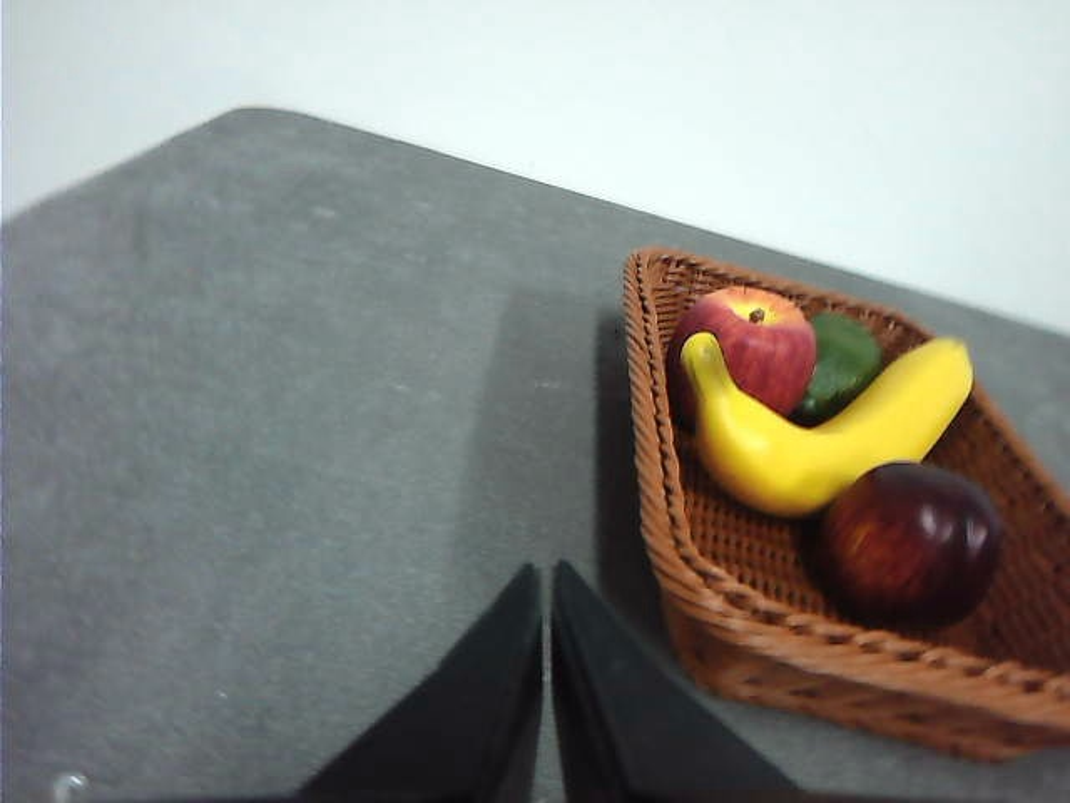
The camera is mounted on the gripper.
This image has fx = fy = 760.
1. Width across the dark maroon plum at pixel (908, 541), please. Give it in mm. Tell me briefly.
I'd say 68 mm.
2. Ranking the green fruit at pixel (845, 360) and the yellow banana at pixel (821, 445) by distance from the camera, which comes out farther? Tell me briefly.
The green fruit sits farther back.
